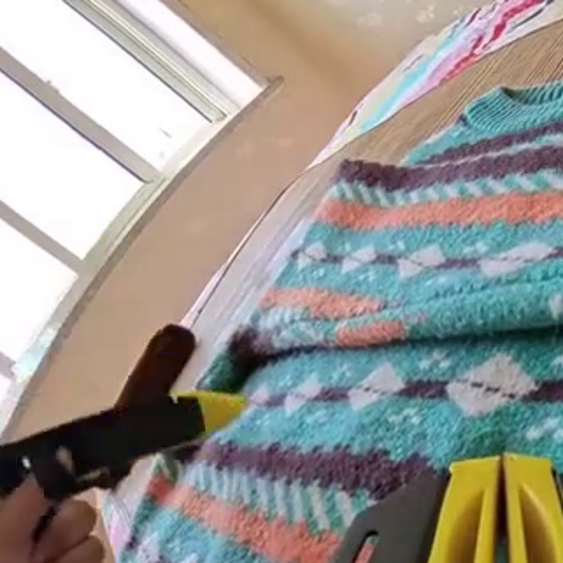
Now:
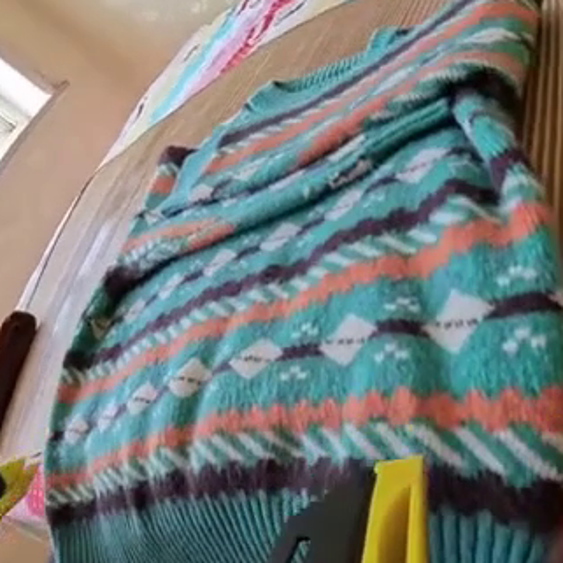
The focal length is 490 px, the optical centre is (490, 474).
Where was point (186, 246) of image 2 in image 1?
[336, 330]
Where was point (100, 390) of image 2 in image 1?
[194, 512]
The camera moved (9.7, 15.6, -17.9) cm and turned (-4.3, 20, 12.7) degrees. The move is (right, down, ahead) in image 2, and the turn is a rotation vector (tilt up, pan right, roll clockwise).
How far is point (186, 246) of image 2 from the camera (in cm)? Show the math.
In image 1: (336, 330)
Lens distortion: too large to triangulate
Estimated depth ≈ 42.1 cm
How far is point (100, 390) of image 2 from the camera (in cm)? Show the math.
In image 1: (194, 512)
Lens distortion: too large to triangulate
Estimated depth ≈ 42.0 cm
